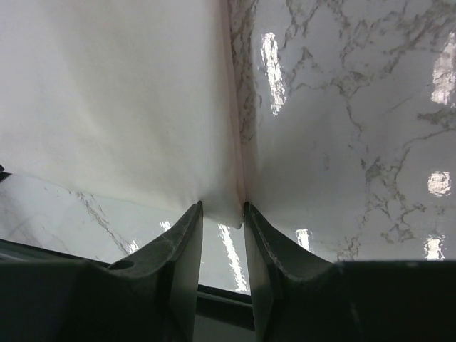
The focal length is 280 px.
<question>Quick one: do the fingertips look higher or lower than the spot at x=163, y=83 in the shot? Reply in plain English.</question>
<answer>The fingertips are lower in the shot.</answer>
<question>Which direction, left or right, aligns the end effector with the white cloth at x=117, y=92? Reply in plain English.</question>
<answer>Left.</answer>
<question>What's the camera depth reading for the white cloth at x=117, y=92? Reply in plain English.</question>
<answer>It's 14.8 cm away.</answer>
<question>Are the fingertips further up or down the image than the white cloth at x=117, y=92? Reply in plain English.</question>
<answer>In the image, the fingertips appear further down.</answer>
